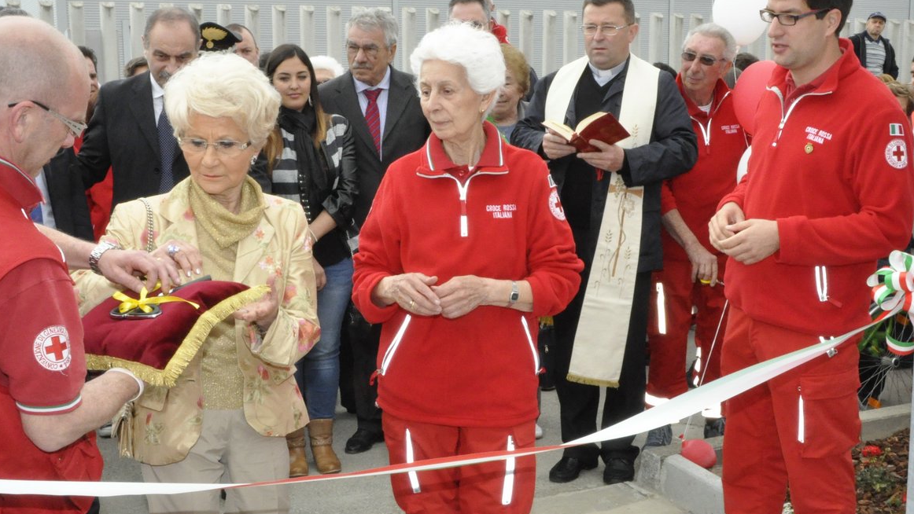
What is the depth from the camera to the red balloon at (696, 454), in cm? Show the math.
Opposite edges: (681, 443), (717, 461)
Physical span across the line of sight ≈ 20.3 cm
Span in pixels = sqrt((717 - 681)^2 + (461 - 443)^2) = 40 px
Focal length ≈ 1010 px
Depth = focal length * physical span / span in pixels = 1010 * 20.3 / 40 = 512.6 cm
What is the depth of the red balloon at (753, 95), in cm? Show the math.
Opposite edges: (770, 60), (747, 134)
Physical span across the line of sight ≈ 40.8 cm
Span in pixels = sqrt((770 - 747)^2 + (134 - 60)^2) = 77 px
Depth = focal length * physical span / span in pixels = 1010 * 40.8 / 77 = 535.2 cm
